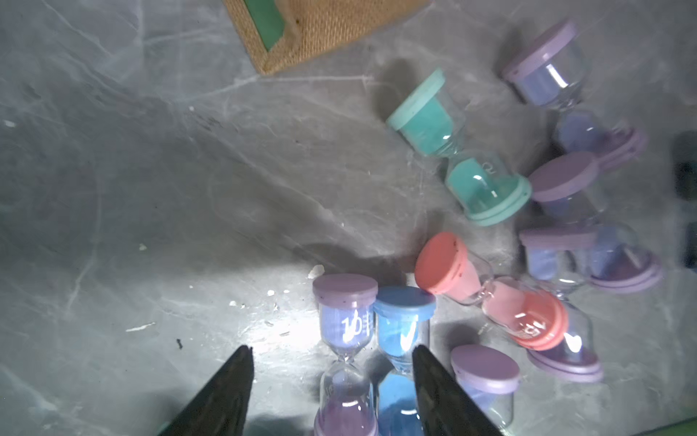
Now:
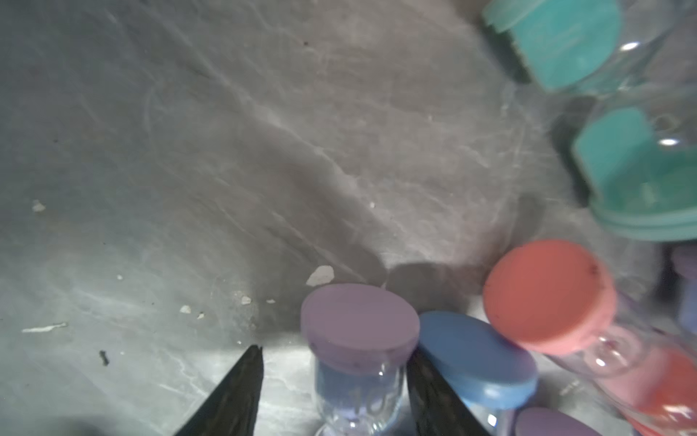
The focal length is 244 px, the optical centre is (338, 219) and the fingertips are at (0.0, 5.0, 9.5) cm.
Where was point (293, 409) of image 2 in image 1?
[306, 366]
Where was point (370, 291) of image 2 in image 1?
[347, 275]
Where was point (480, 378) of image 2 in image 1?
[406, 306]
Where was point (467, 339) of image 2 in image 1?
[404, 294]
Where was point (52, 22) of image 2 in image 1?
[157, 144]
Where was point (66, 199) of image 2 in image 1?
[159, 241]
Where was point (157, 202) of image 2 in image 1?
[215, 236]
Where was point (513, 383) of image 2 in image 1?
[424, 307]
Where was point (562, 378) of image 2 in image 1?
[477, 323]
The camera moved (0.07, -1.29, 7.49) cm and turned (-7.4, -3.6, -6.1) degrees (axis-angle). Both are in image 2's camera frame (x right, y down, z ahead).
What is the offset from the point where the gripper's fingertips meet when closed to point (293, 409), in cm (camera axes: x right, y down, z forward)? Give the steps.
Match in image 1: (306, 366)
Lens distortion: small
Without the rotation = (306, 366) rotated by (7.4, 3.6, 6.1) degrees = (310, 322)
Disparity in y = 322 - 409 = -87 px
Pixels from centre = 322 - 219 = 103 px
Depth = (focal length * move down - pixels from centre * move ahead) / disparity = (244 * (-1.29) - 103 * 7.49) / (-87) = (-314.76 - 771.47) / (-87) = -1086.23 / (-87) = 12.5 cm
Right of the camera ≈ -2.3 cm
Down from the camera ≈ 9.1 cm
From the fingertips = (right, down, depth) - fingertips = (-2.3, 9.1, 12.5) - (0.0, 5.0, 9.5) = (-2.3, 4.1, 3.0) cm
Between the fingers? no
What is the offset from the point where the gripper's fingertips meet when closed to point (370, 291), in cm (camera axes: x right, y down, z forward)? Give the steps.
Match in image 1: (347, 275)
Lens distortion: small
Without the rotation = (347, 275) rotated by (7.4, 3.6, 6.1) degrees = (358, 244)
Disparity in y = 244 - 291 = -47 px
Pixels from centre = 244 - 219 = 25 px
Depth = (focal length * move down - pixels from centre * move ahead) / disparity = (244 * (-1.29) - 25 * 7.49) / (-47) = (-314.76 - 187.25) / (-47) = -502.01 / (-47) = 10.7 cm
Right of the camera ≈ 1.4 cm
Down from the camera ≈ 3.0 cm
From the fingertips = (right, down, depth) - fingertips = (1.4, 3.0, 10.7) - (0.0, 5.0, 9.5) = (1.4, -2.0, 1.2) cm
Between the fingers? no
